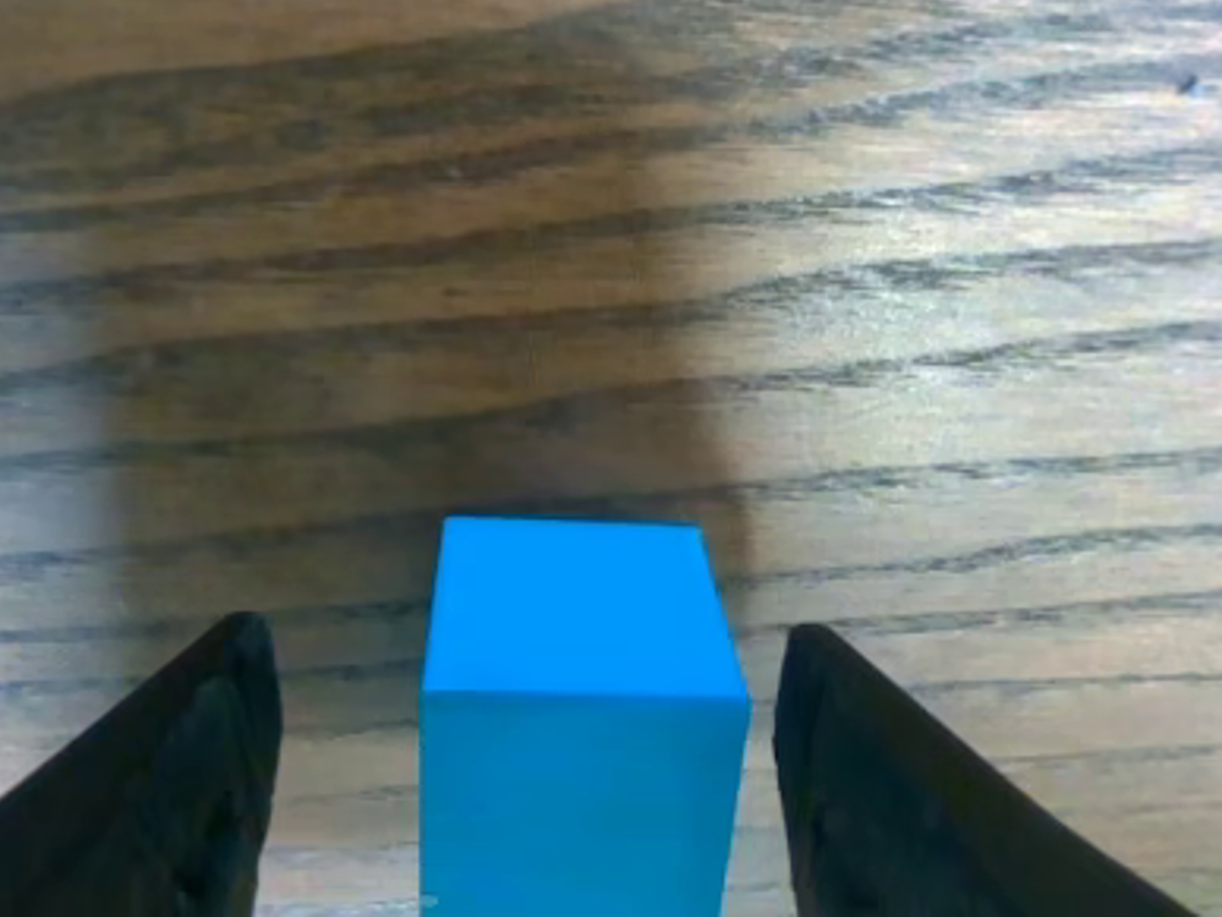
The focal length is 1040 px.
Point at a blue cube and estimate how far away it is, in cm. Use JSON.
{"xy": [584, 697], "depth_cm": 7.8}
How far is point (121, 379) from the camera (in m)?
0.096
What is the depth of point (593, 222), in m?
0.091
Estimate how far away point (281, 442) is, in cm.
9.8
